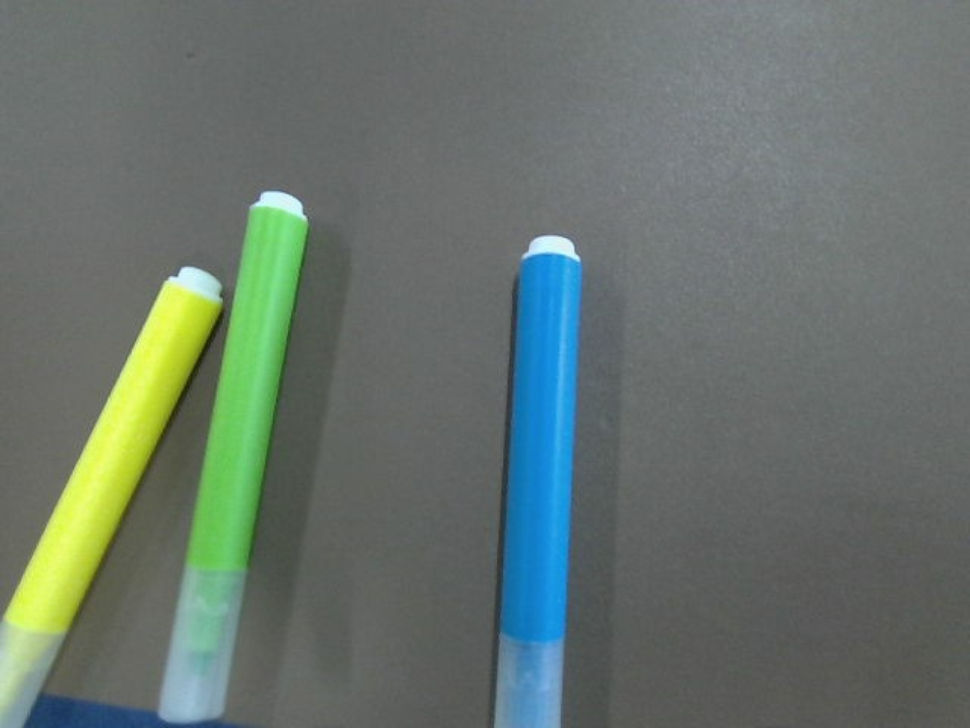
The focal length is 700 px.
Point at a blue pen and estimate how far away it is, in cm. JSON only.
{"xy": [550, 276], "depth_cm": 17.4}
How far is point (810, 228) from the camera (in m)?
0.186
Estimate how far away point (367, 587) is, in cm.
17.9
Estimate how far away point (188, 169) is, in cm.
20.3
